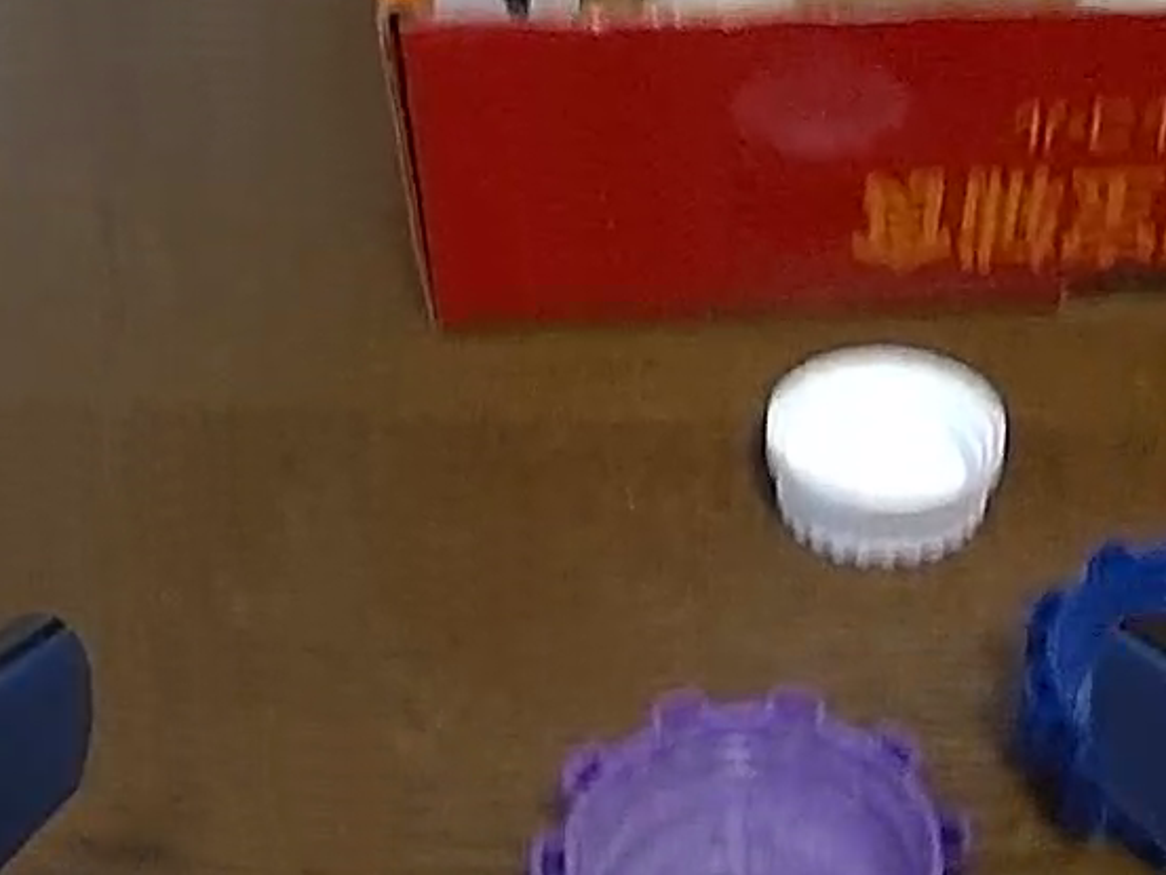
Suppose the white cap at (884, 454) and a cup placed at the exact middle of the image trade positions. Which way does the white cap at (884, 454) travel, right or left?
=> Left.
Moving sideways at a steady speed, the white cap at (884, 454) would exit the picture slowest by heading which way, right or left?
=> Left.
